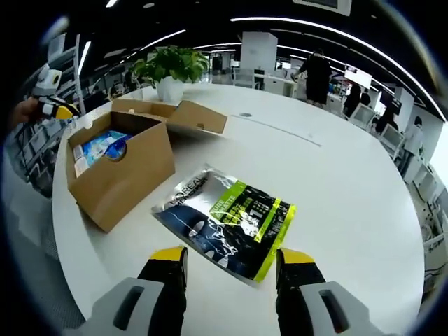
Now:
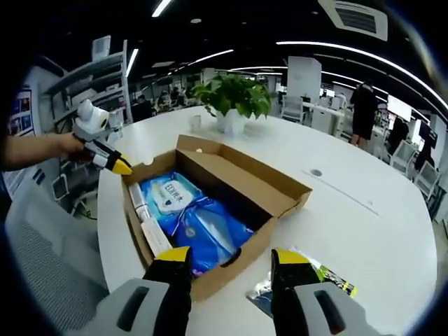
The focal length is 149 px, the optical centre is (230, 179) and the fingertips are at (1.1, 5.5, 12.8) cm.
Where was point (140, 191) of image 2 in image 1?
[81, 149]
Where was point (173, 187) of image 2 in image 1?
[107, 141]
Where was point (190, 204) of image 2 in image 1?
[114, 142]
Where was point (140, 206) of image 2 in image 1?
[79, 158]
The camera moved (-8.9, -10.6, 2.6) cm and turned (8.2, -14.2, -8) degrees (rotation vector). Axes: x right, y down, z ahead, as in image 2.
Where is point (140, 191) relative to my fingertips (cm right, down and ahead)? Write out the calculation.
In image 1: (81, 149)
Lens distortion: too large to triangulate
Depth by eye ≈ 27.6 cm
Right of the camera ≈ -19.3 cm
Down from the camera ≈ 2.5 cm
Offset = (right, down, depth) - fingertips = (-19.3, 2.5, 27.6) - (1.1, 5.5, 12.8) = (-20.4, -3.0, 14.8) cm
Would closing now pinch that exact spot? no
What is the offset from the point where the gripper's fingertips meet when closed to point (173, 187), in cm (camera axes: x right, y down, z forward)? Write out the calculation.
In image 1: (107, 141)
Lens distortion: too large to triangulate
Depth by eye ≈ 31.5 cm
Right of the camera ≈ -12.6 cm
Down from the camera ≈ 1.9 cm
Offset = (right, down, depth) - fingertips = (-12.6, 1.9, 31.5) - (1.1, 5.5, 12.8) = (-13.7, -3.6, 18.7) cm
Would closing now pinch that exact spot? no
